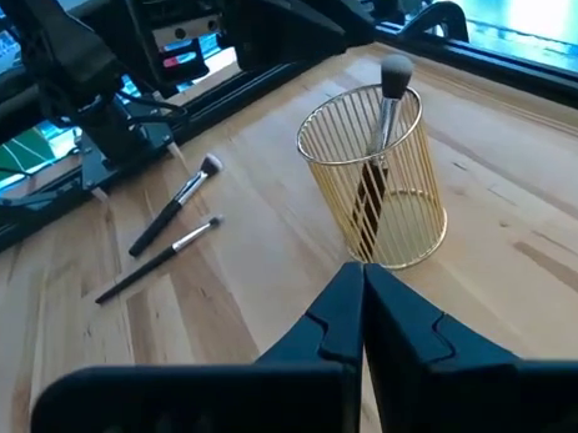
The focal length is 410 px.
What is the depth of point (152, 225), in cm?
41.5
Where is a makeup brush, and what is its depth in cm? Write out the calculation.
Pixel: (211, 165)
Edges: (128, 252), (217, 159)
Span in the image = sqrt((217 - 128)^2 + (252 - 159)^2) = 129 px
Physical span ≈ 13.8 cm
Depth = focal length * physical span / span in the image = 410 * 13.8 / 129 = 43.9 cm
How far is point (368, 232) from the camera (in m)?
0.271
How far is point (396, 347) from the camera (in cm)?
7.3
